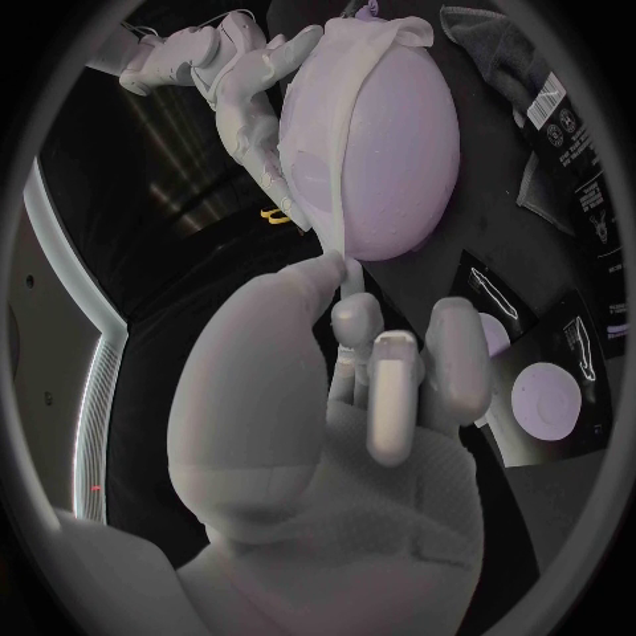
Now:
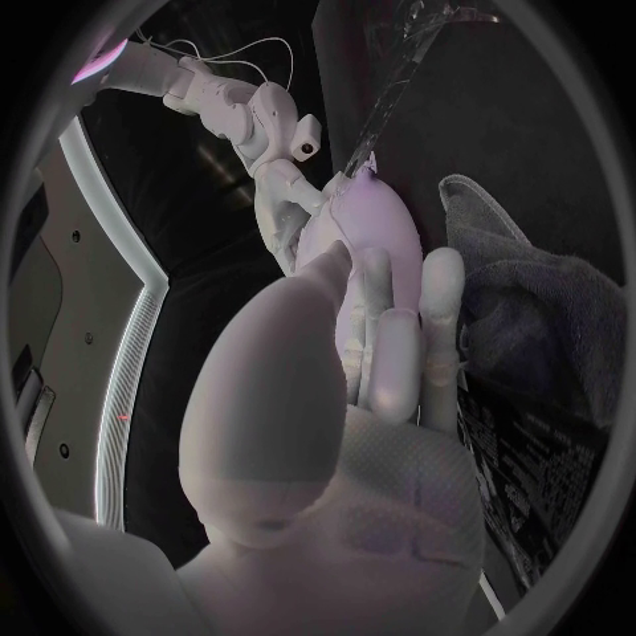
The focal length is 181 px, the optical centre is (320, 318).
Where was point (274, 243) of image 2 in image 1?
[242, 142]
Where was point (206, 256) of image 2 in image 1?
[164, 291]
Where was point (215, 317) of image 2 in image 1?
[179, 352]
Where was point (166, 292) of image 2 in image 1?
[125, 340]
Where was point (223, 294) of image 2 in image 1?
[186, 325]
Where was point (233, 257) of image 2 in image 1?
[194, 284]
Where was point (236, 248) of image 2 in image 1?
[196, 274]
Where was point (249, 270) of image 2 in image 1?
[212, 293]
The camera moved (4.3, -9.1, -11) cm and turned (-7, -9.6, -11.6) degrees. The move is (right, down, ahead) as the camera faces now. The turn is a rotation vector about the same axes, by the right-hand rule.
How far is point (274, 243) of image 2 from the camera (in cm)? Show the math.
Match in image 1: (242, 142)
Lens distortion: too large to triangulate
Depth by eye ≈ 24.5 cm
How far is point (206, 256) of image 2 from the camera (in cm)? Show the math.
Match in image 1: (164, 291)
Lens distortion: too large to triangulate
Depth by eye ≈ 123.4 cm
